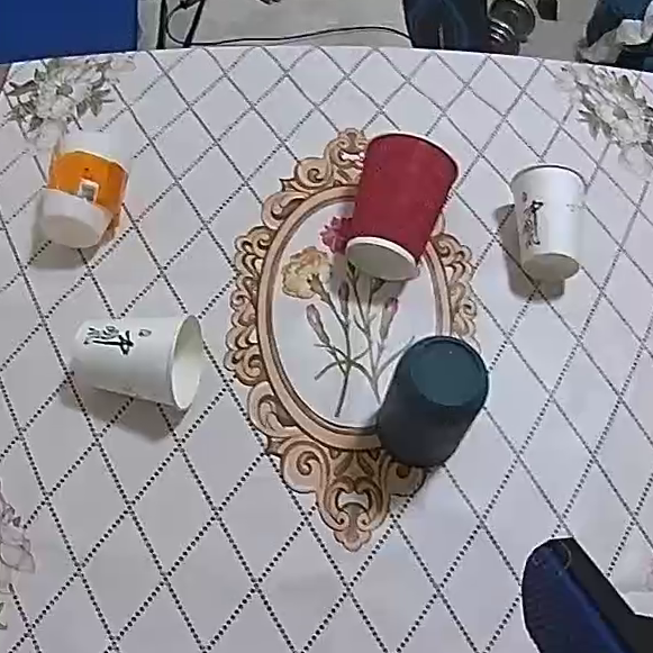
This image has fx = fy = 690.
1. If the white cup at <546, 221> shifted slightly left in the frame, would the horizontal distance between the white cup at <546, 221> and the dark teal cup at <432, 401> shrink?
(A) no
(B) yes
(B) yes
2. A gripper sweeps horizontally across the image from the left edge to the right edge. Which does it pass first, the dark teal cup at <432, 401> or the white cup at <546, 221>?
(A) the white cup
(B) the dark teal cup
(B) the dark teal cup
3. If the orange-banded cup at <83, 196> were mistakenly moved to exactly where the red cup at <400, 205> is, would it shift to the right or left?
(A) left
(B) right
(B) right
4. Sliding a ruler held flat across the picture from its bottom edge upward, which of the red cup at <400, 205> or the dark teal cup at <432, 401> does the ruler reach first?
(A) the red cup
(B) the dark teal cup
(B) the dark teal cup
5. If the camera were pointing due south, would the red cup at <400, 205> be west or east of the orange-banded cup at <83, 196>?
(A) east
(B) west
(B) west
6. If a scanner read this picture from top to bottom, which of the dark teal cup at <432, 401> or the red cup at <400, 205> would get scanned first?
(A) the dark teal cup
(B) the red cup
(B) the red cup
